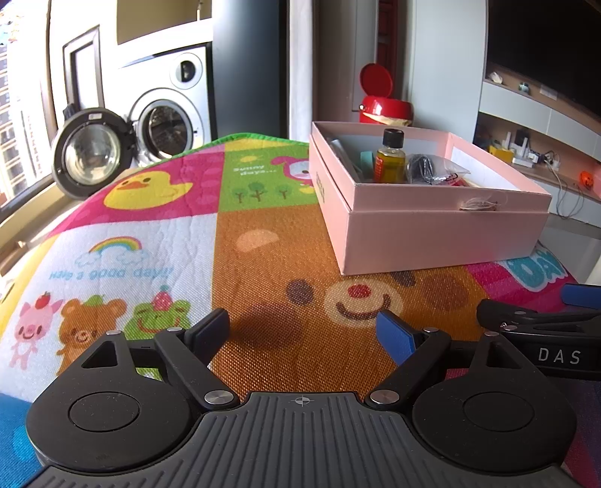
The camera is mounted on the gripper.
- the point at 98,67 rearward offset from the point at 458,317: 0.919 m
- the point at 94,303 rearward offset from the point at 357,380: 0.030 m
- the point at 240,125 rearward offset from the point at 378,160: 0.934 m
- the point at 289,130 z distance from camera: 1.188 m
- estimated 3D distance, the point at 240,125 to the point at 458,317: 1.251 m
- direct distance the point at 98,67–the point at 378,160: 1.819 m
